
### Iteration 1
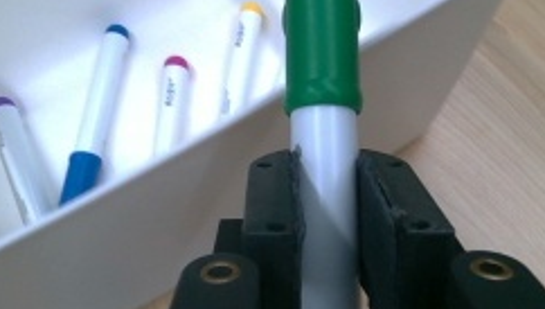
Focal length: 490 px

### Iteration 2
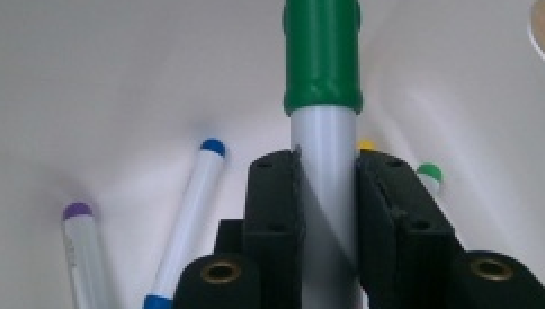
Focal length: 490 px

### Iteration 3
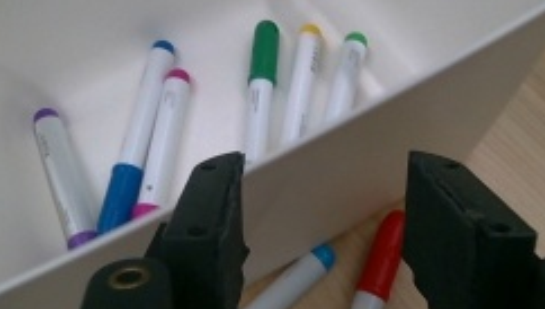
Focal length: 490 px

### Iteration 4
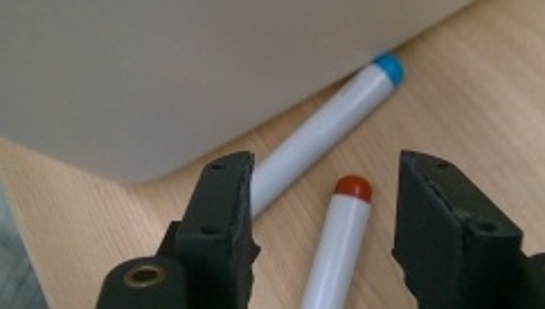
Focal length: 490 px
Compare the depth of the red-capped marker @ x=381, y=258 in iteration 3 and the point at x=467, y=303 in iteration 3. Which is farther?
The red-capped marker @ x=381, y=258 in iteration 3 is more distant.

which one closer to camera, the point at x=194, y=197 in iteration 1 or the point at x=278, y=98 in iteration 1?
It's the point at x=278, y=98 in iteration 1.

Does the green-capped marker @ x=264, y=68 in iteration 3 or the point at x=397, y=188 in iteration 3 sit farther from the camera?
Looks like the green-capped marker @ x=264, y=68 in iteration 3.

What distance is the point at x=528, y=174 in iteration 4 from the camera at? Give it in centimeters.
Estimated at 18.6 cm.

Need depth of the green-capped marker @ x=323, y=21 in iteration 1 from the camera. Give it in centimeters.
Around 9.9 cm.

